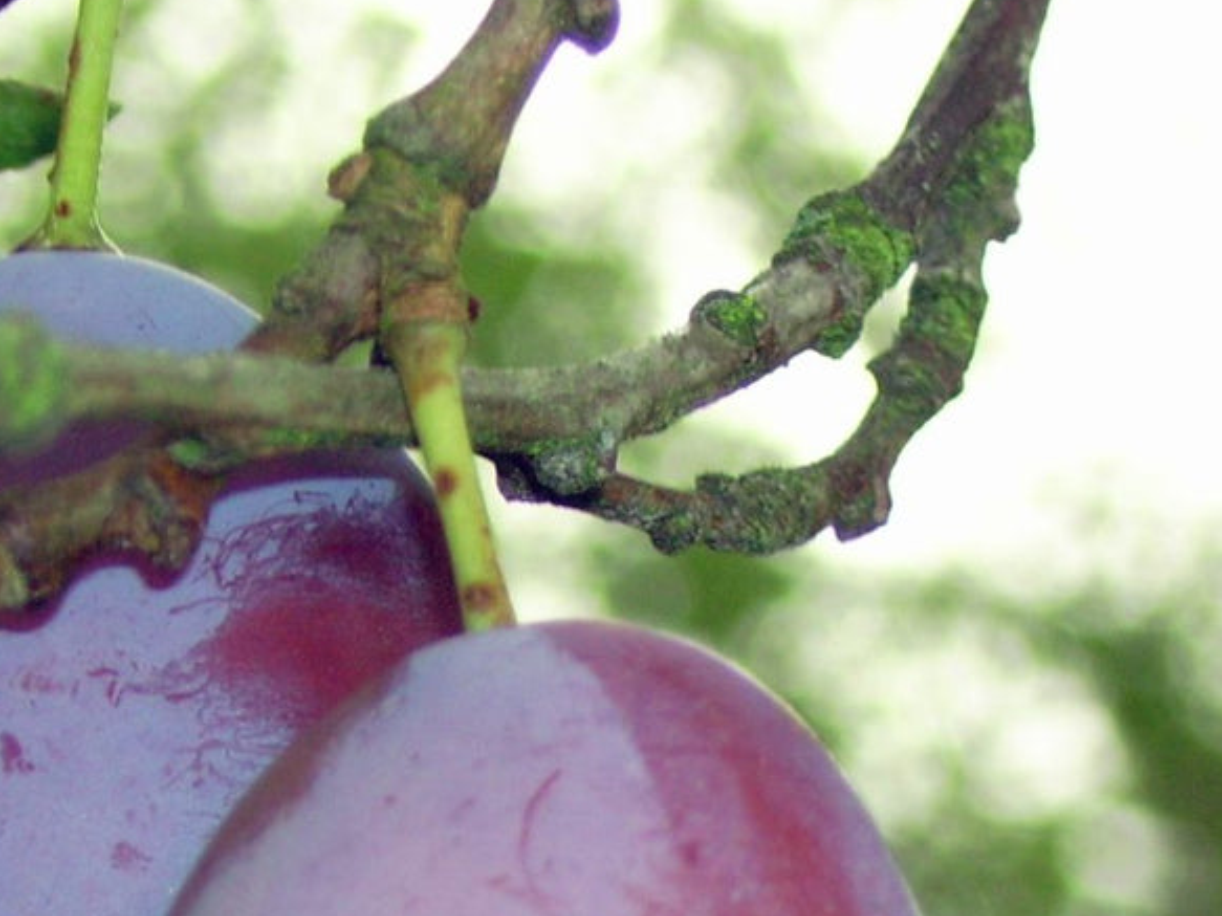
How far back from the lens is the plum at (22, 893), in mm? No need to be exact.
about 156mm
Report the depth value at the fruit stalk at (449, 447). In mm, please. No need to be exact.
about 146mm
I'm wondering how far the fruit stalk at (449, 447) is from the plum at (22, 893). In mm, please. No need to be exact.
about 25mm
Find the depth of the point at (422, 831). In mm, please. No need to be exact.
about 141mm
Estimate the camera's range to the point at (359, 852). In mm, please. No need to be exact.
about 141mm
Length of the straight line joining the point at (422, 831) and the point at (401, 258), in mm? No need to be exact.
about 23mm
